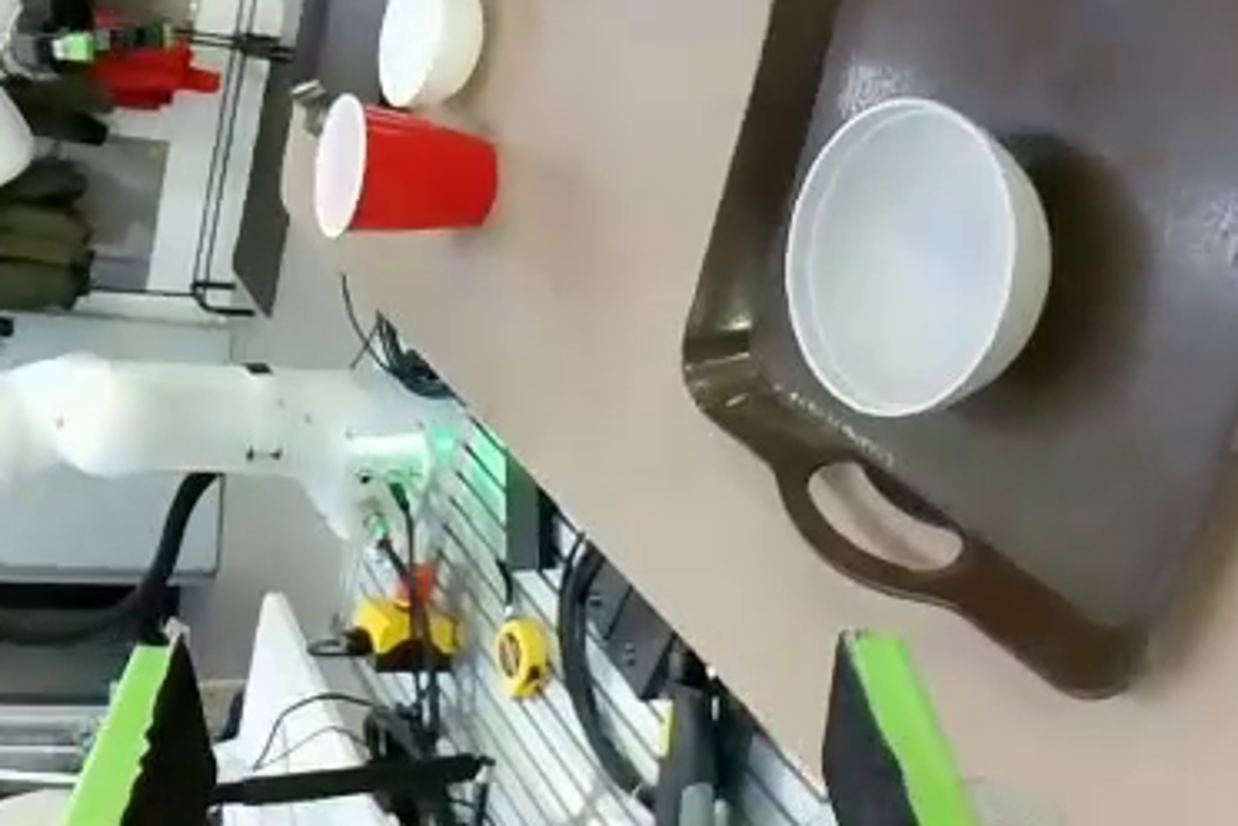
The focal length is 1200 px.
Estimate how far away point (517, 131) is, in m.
0.813
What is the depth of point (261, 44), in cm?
461.4
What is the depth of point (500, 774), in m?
1.055
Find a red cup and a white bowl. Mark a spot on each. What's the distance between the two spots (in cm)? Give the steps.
Red cup: pixel (391, 171), depth ≈ 78.4 cm
White bowl: pixel (916, 241), depth ≈ 45.0 cm
Gap in the image plane ≈ 24.1 cm
Depth gap = 78.4 − 45.0 = 33.4 cm
Distance = √(gap in the image plane² + depth gap²) = √(24.1² + 33.4²) = 41.2 cm
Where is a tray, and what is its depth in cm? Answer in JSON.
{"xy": [1173, 104], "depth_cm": 36.3}
